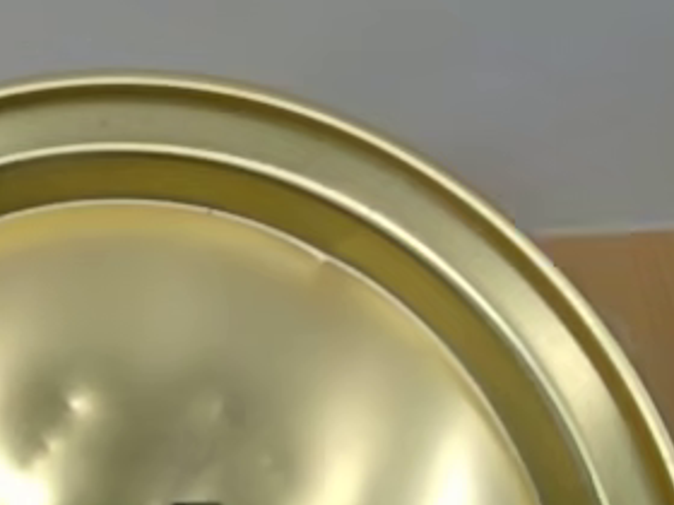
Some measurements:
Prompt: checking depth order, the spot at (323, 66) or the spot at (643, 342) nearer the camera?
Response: the spot at (323, 66)

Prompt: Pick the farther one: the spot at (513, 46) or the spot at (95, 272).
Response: the spot at (513, 46)

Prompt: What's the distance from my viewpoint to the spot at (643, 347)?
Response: roughly 0.380 m

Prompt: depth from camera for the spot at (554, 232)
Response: roughly 0.414 m

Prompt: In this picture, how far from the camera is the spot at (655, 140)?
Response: roughly 0.367 m

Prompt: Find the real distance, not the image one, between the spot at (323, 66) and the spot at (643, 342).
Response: roughly 0.165 m

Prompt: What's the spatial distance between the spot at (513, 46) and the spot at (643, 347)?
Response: roughly 0.132 m

